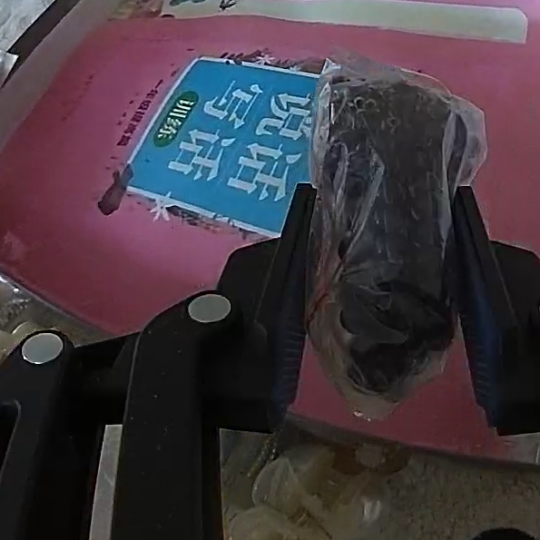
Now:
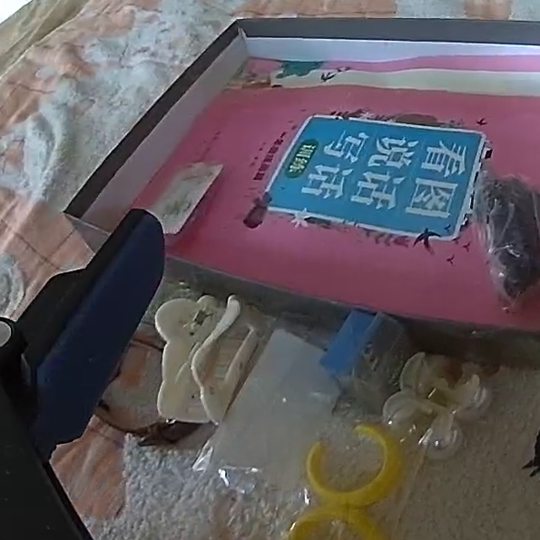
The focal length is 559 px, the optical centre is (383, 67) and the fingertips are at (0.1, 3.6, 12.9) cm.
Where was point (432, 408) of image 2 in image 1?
[298, 535]
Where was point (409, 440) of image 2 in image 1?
out of view
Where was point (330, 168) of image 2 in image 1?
[208, 135]
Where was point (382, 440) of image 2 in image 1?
out of view
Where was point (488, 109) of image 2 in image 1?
[428, 55]
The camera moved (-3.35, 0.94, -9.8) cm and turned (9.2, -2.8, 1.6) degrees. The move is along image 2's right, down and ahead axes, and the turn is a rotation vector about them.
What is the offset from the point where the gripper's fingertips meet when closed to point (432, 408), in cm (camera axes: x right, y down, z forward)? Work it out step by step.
Match in image 1: (298, 535)
Lens distortion: too large to triangulate
Depth by eye ≈ 18.8 cm
Right of the camera ≈ 1.9 cm
Down from the camera ≈ 13.4 cm
Offset = (right, down, depth) - fingertips = (1.9, 13.4, 18.8) - (0.1, 3.6, 12.9) = (1.8, 9.8, 5.9) cm
Between the fingers? no
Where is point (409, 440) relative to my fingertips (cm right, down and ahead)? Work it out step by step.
Match in image 1: out of view, so can't triangulate
Depth by eye ≈ 18.2 cm
Right of the camera ≈ 1.0 cm
Down from the camera ≈ 14.6 cm
Offset = (right, down, depth) - fingertips = (1.0, 14.6, 18.2) - (0.1, 3.6, 12.9) = (0.9, 11.0, 5.3) cm
Between the fingers? no
